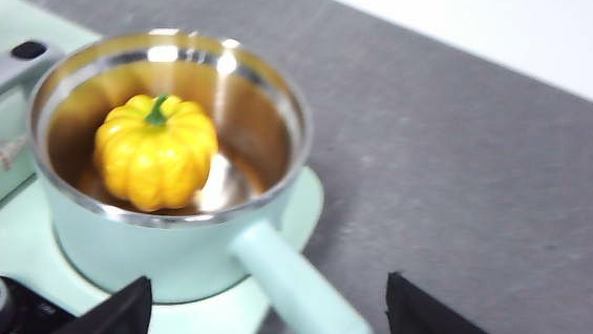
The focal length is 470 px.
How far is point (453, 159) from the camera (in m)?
0.502
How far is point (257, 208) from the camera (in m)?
0.242
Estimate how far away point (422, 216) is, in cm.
44.1
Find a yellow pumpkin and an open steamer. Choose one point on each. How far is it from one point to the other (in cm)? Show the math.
Yellow pumpkin: pixel (154, 150), depth ≈ 29.8 cm
Open steamer: pixel (165, 242), depth ≈ 23.5 cm
Gap in the image plane ≈ 5.3 cm
Depth gap = 29.8 − 23.5 = 6.3 cm
Distance = √(gap in the image plane² + depth gap²) = √(5.3² + 6.3²) = 8.2 cm
